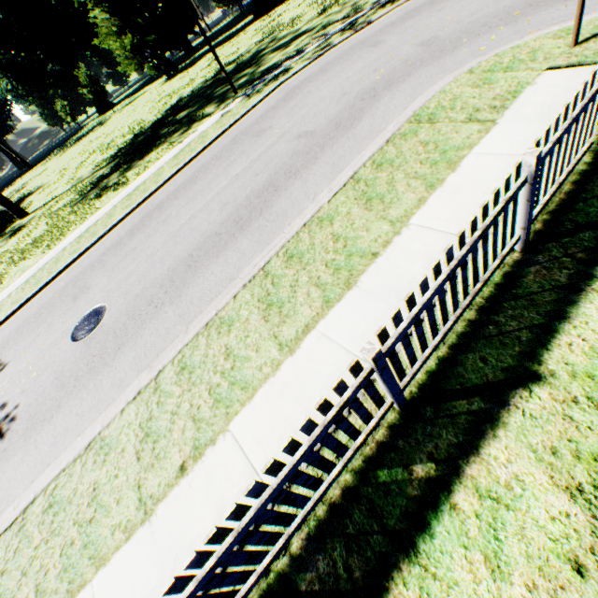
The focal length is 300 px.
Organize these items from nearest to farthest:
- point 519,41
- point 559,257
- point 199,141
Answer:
point 559,257, point 519,41, point 199,141

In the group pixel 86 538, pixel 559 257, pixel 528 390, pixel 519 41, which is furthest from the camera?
pixel 519 41

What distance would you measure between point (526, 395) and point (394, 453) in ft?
4.48

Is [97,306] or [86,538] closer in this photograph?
[86,538]

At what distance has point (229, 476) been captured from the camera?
354cm

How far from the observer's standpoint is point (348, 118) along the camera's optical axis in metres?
8.26

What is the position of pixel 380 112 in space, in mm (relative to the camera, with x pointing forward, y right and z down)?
(7602, 2079, -4739)

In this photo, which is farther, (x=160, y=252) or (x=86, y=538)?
(x=160, y=252)

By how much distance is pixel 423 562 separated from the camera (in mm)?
2475

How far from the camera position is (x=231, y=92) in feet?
57.0

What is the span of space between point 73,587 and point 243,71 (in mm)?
24419

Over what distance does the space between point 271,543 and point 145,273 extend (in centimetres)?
720

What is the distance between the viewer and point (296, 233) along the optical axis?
5883mm

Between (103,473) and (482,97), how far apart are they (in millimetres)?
9297

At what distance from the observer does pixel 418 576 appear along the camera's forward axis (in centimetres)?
244

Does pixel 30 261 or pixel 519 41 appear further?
pixel 30 261

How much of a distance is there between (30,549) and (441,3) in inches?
692

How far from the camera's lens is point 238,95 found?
1545 centimetres

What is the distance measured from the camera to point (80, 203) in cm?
1691

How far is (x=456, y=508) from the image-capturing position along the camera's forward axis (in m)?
2.58

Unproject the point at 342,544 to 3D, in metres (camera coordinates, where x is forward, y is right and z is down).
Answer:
(2.78, 0.40, 2.28)

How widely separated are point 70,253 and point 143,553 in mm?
12021

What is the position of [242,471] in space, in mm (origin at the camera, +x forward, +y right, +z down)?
(3504, -662, 2020)
